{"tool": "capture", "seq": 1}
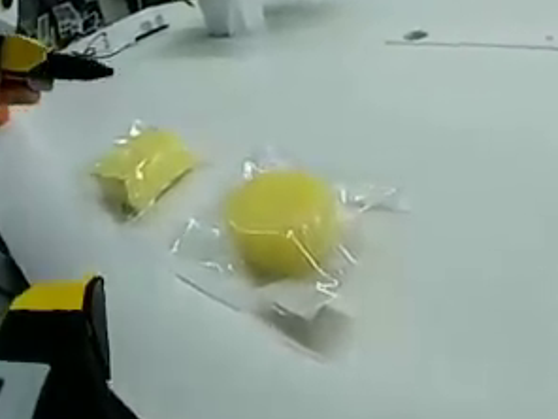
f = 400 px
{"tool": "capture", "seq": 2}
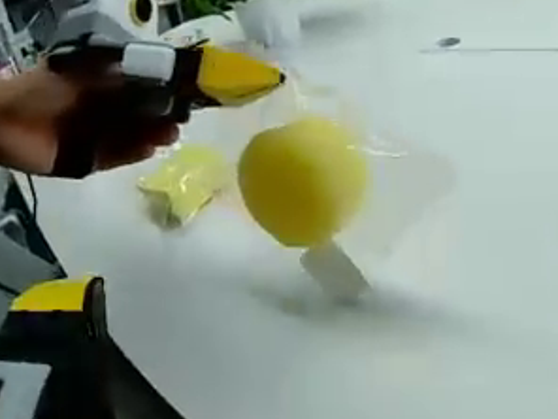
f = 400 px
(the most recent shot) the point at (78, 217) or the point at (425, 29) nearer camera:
point at (78, 217)
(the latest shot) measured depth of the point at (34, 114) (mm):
249
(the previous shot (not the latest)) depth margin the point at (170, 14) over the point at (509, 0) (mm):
792
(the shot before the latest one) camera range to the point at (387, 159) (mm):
351
